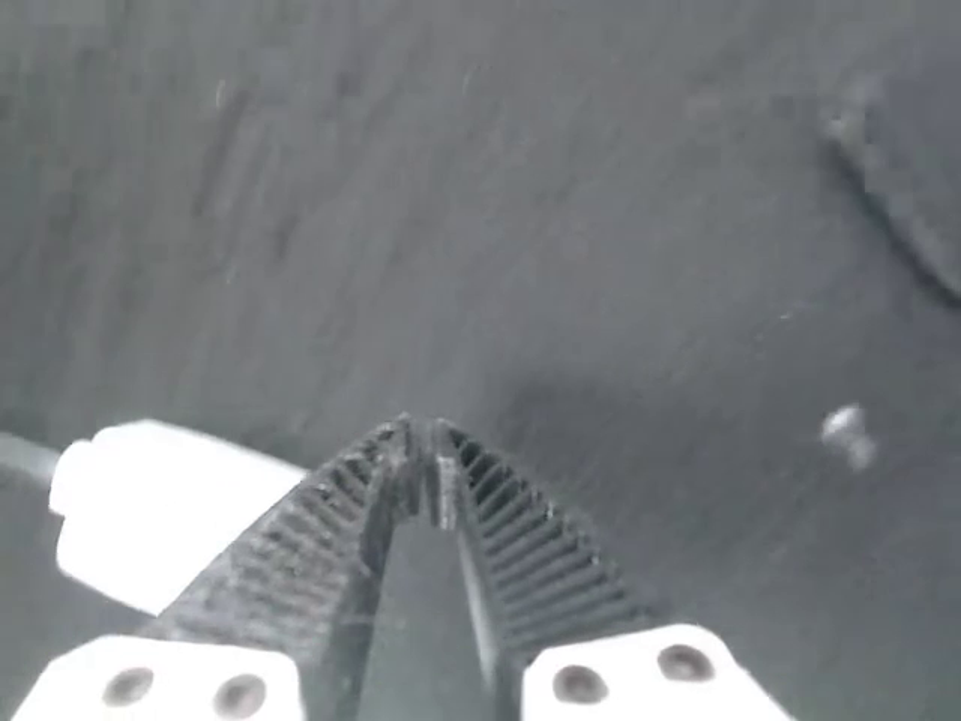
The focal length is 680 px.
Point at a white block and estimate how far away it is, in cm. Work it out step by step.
Pixel: (165, 503)
Edges: (104, 595), (163, 423)
Apparent size = sqrt((163 - 104)**2 + (595 - 423)**2) = 182 px
Physical size ~ 4.0 cm
Depth = focal length * physical size / apparent size = 680 * 4.0 / 182 = 14.9 cm
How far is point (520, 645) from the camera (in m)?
0.082
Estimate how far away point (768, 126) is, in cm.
14.3
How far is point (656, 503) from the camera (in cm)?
14.5
